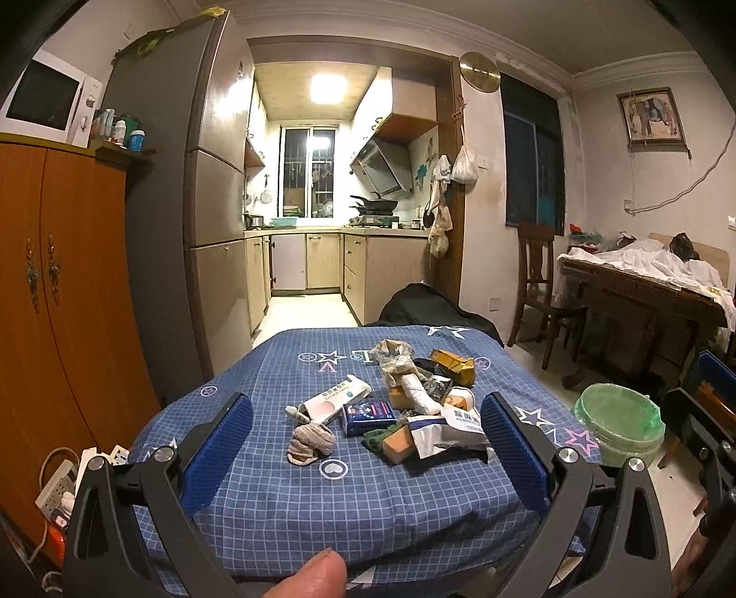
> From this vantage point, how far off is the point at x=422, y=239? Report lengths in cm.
192.3 cm.
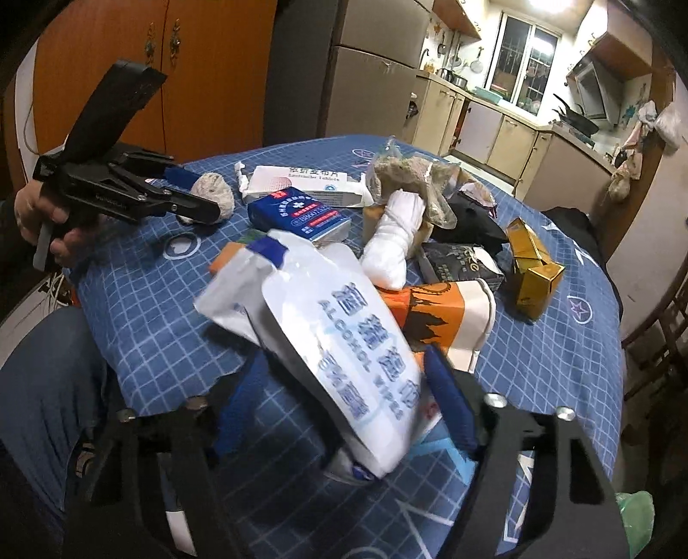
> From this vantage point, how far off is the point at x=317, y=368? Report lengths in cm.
8.6 cm.
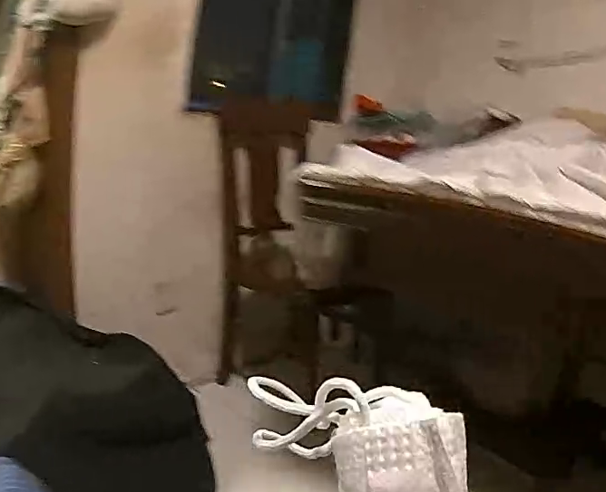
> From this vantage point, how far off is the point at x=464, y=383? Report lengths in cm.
130.7 cm.
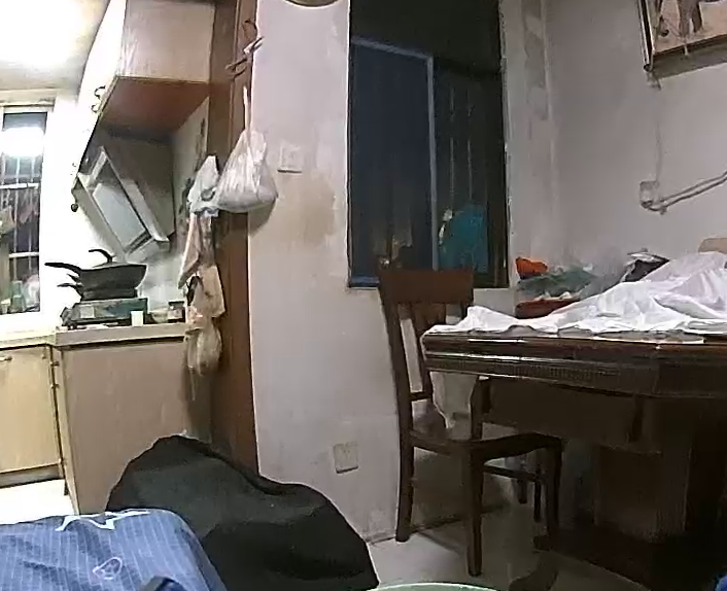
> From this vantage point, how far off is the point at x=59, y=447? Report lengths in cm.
314.1 cm.
